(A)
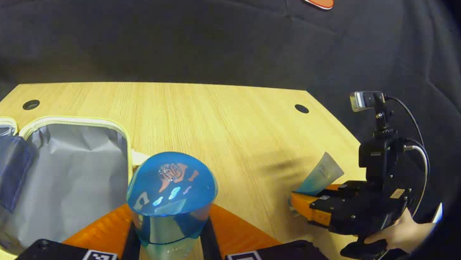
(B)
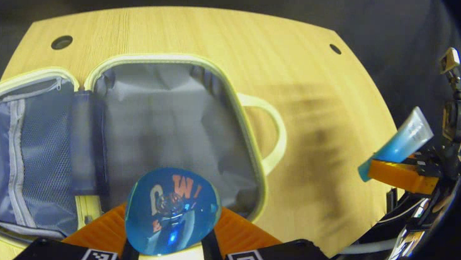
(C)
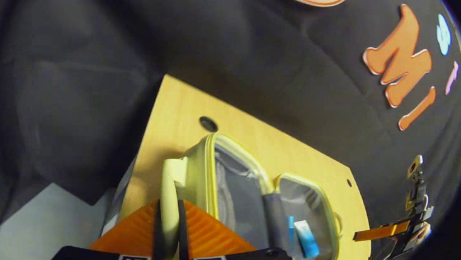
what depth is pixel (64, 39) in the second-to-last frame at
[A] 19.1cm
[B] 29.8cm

[B]

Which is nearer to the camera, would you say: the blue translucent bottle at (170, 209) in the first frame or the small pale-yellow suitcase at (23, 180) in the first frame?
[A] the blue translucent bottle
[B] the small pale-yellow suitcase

[A]

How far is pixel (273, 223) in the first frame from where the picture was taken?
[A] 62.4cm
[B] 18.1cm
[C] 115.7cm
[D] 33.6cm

[D]

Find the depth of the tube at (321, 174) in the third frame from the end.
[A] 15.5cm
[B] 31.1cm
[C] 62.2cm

[B]

